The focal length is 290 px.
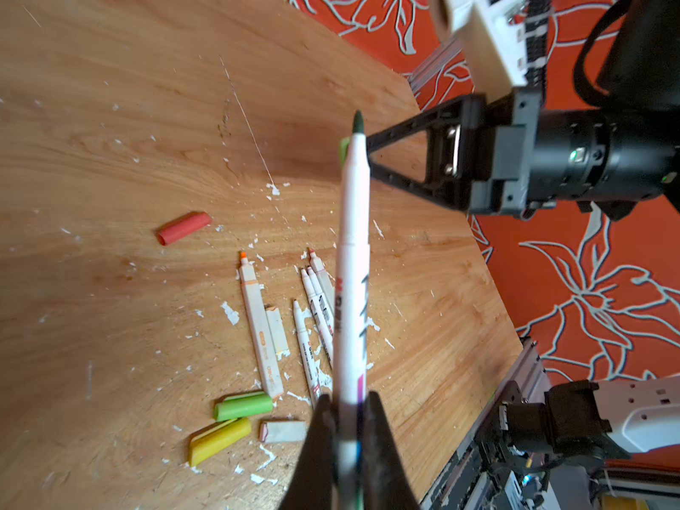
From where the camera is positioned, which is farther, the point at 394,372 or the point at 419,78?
the point at 419,78

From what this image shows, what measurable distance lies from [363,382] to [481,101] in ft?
0.550

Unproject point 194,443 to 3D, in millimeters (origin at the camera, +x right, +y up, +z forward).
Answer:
(-96, -117, 195)

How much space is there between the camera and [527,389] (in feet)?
1.913

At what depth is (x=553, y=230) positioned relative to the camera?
0.656 meters

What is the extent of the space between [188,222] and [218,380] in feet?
0.395

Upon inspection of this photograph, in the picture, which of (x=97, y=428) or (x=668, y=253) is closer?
(x=97, y=428)

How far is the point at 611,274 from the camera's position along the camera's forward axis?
59.6cm

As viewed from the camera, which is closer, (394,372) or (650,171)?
(650,171)

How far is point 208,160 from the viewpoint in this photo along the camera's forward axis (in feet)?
0.921

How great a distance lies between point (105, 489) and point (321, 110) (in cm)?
44.6

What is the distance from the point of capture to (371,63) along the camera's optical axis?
0.652 m

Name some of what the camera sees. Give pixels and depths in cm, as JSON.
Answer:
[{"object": "white marker pen", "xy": [352, 273], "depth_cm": 8.1}, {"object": "bench", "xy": [60, 132], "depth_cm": 20.8}, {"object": "pale grey cap", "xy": [284, 432], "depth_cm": 23.3}, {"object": "orange-red cap", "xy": [184, 228], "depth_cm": 23.5}, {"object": "yellow cap", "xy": [219, 440], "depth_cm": 20.2}]

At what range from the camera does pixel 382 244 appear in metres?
0.428

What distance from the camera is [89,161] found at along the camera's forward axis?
0.701 feet

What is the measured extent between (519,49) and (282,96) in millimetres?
307

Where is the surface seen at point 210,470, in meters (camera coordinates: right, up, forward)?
(-0.089, -0.137, 0.201)

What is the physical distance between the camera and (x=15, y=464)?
5.90 inches
